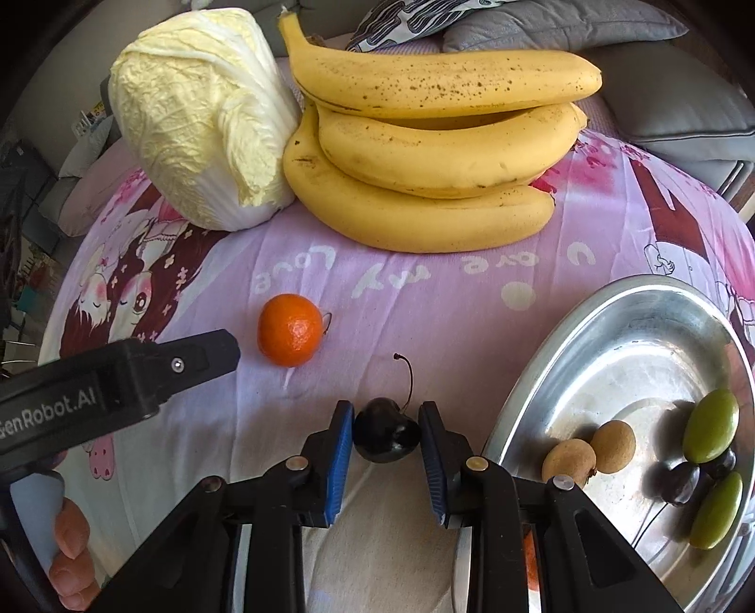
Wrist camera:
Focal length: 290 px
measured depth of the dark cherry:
10.8 cm
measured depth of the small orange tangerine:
13.3 cm
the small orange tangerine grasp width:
3.4 cm
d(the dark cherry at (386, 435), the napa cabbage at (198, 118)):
16.7 cm
